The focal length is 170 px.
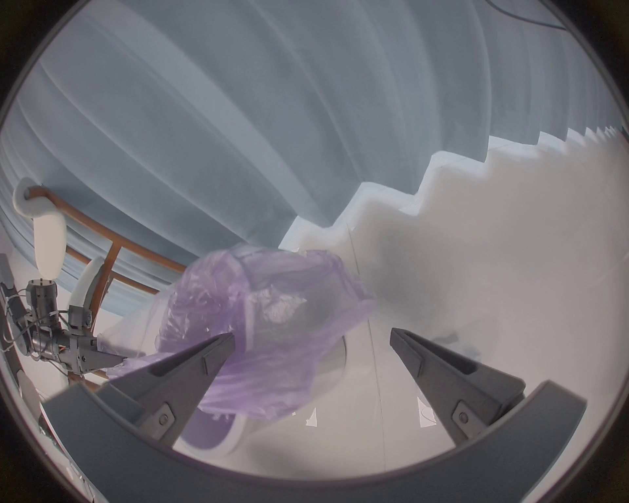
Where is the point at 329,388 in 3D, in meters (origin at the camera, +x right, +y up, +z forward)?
(0.030, -0.245, 0.252)

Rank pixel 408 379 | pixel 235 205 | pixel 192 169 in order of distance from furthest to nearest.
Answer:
1. pixel 235 205
2. pixel 192 169
3. pixel 408 379

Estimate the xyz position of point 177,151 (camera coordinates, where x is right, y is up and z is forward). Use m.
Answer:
(-0.248, 0.184, 0.227)

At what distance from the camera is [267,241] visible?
43.4 cm

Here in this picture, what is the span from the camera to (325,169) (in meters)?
0.302

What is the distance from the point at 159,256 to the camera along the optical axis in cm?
39.9

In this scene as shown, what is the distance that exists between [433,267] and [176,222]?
610mm

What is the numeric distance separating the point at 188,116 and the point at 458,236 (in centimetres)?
53.3

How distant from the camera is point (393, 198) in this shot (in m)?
0.354

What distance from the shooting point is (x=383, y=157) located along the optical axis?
285 millimetres

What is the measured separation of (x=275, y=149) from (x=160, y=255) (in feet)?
1.533

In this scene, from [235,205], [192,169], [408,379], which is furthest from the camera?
[235,205]

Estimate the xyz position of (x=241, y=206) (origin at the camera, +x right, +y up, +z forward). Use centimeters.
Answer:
(-15.9, 10.2, 35.4)

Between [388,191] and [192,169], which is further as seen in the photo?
[388,191]

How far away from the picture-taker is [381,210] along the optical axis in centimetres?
36.0

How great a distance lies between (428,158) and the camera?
319 millimetres

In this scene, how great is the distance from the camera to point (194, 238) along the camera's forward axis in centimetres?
43.8

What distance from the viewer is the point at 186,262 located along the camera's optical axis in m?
0.486

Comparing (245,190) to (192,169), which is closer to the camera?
(192,169)

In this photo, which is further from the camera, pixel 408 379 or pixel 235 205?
pixel 235 205

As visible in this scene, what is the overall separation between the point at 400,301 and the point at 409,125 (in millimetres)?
291

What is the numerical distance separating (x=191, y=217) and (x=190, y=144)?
232 millimetres

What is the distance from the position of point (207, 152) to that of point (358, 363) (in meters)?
0.475
